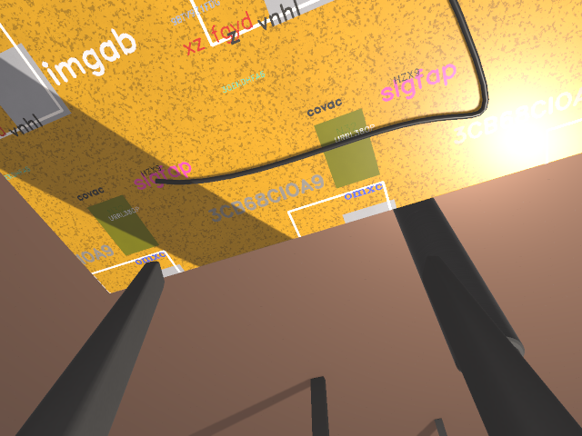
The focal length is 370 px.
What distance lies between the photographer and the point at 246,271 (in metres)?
1.40

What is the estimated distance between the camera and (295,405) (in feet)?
6.28

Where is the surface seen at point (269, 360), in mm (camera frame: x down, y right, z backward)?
(657, -99, -1705)

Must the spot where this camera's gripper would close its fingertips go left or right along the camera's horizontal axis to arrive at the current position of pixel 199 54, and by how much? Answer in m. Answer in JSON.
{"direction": "left", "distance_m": 0.077}

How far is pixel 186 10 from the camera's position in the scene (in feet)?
0.96

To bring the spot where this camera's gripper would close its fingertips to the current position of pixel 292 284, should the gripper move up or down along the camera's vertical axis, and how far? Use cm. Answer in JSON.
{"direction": "down", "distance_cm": 24.5}

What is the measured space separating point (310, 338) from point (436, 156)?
1.39 meters

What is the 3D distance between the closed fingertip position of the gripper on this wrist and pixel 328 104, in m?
0.25

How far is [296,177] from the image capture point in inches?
14.71

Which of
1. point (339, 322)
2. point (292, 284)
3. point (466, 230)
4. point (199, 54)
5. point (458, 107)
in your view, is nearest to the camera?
point (199, 54)

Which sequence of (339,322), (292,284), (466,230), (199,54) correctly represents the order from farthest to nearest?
1. (339,322)
2. (292,284)
3. (466,230)
4. (199,54)

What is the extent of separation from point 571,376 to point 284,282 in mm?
1471

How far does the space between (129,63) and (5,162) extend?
0.570ft

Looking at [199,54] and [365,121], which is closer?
[199,54]

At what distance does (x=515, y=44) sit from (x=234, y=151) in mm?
257

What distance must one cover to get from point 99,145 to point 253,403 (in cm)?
186.2

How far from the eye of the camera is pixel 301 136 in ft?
1.15

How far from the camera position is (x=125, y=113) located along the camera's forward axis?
340mm

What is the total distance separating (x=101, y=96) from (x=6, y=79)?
0.264 ft

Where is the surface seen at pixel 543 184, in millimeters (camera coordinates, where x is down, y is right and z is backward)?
(-106, 808, -1183)

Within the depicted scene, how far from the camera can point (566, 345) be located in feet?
5.31

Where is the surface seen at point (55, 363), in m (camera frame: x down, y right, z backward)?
(0.688, -1.112, -1.742)

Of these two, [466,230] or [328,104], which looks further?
[466,230]

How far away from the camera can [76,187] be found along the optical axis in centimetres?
38.3

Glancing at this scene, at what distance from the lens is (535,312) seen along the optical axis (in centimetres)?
150.9

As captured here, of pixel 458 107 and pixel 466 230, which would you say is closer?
pixel 458 107

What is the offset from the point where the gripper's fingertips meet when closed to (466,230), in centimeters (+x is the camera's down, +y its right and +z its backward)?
(2.7, 61.1, -117.2)
